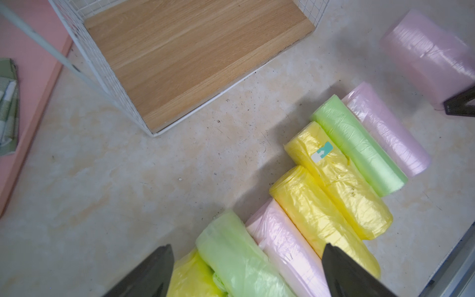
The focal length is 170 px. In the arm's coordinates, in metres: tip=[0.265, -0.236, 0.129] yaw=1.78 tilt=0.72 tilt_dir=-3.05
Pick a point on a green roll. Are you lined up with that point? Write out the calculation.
Green roll: at (231, 256)
Spot straight below the gripper: (236, 231)
Offset right in the image ~ -0.004 m
Offset up in the image ~ -0.021 m
Image right, in the arm's axes = (cos(yaw), sin(yaw)) = (cos(1.78), sin(1.78)) = (-0.208, 0.978)
Image up, in the arm's axes = (-sin(yaw), cos(yaw)) = (-0.978, -0.208)
Move = offset right * image right + offset up * image up = -0.004 * (-0.208, 0.978) + (-0.021) * (-0.978, -0.208) = (0.021, 0.000) m
New position = tip + move = (0.265, -0.236) + (0.021, 0.000) = (0.286, -0.236) m
Distance to move = sqrt(0.021**2 + 0.000**2) = 0.021 m
Lined up (within 0.02 m)? 0.021 >= 0.02, so no
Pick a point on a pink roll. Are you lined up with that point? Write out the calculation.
Pink roll: at (287, 251)
Spot straight below the gripper: (236, 231)
Offset right in the image ~ 0.053 m
Offset up in the image ~ -0.020 m
Image right, in the arm's axes = (cos(yaw), sin(yaw)) = (cos(1.78), sin(1.78)) = (-0.208, 0.978)
Image up, in the arm's axes = (-sin(yaw), cos(yaw)) = (-0.978, -0.208)
Move = offset right * image right + offset up * image up = 0.053 * (-0.208, 0.978) + (-0.020) * (-0.978, -0.208) = (0.009, 0.056) m
New position = tip + move = (0.265, -0.236) + (0.009, 0.056) = (0.274, -0.180) m
Distance to move = sqrt(0.009**2 + 0.056**2) = 0.057 m
Lined up (within 0.02 m)? 0.057 >= 0.02, so no
